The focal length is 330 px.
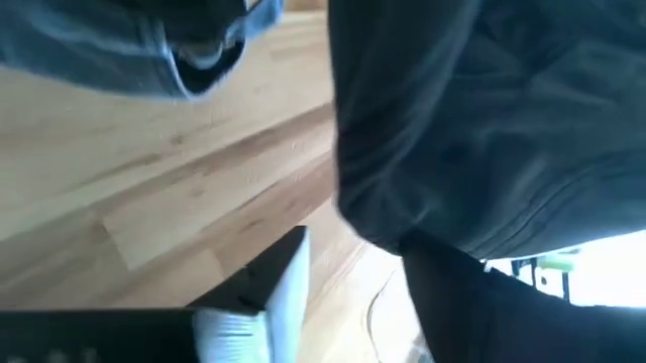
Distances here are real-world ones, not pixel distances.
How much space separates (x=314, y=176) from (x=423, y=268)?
23.7cm

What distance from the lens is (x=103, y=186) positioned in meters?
0.175

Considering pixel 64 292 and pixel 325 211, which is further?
pixel 325 211

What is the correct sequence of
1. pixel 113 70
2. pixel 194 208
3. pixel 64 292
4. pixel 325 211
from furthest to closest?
1. pixel 325 211
2. pixel 194 208
3. pixel 64 292
4. pixel 113 70

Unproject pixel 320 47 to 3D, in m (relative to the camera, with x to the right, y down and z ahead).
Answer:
(-0.008, -0.138, 0.334)

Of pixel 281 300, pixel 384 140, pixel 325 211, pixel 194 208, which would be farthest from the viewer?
pixel 325 211

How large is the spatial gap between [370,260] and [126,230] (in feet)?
0.918

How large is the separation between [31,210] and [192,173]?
8.4 cm

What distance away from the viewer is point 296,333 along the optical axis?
0.280 feet

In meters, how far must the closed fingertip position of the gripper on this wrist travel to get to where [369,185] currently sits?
0.018

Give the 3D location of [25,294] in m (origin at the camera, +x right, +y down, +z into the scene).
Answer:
(-0.139, 0.052, 0.149)

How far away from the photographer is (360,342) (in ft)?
1.222

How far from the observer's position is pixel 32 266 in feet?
0.496

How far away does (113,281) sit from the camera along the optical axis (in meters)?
0.177

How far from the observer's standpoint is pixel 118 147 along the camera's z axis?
0.182 m

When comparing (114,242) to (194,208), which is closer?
(114,242)

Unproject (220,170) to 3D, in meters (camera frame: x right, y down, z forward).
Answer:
(-0.078, -0.009, 0.235)

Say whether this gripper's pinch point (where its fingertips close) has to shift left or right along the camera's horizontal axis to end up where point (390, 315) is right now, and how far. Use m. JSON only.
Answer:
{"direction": "right", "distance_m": 0.070}

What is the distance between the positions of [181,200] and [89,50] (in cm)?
10.9

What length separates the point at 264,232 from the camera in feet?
0.872

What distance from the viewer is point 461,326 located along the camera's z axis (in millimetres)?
68

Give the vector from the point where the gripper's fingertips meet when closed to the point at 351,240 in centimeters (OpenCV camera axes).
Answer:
(1.5, 4.6, 25.7)

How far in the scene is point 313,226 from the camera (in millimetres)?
315

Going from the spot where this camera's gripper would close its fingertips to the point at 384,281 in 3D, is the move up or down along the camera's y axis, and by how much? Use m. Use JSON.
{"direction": "down", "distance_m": 0.109}

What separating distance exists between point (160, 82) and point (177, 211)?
3.83 inches

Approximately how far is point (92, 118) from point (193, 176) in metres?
0.065

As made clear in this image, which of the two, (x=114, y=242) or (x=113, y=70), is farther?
(x=114, y=242)
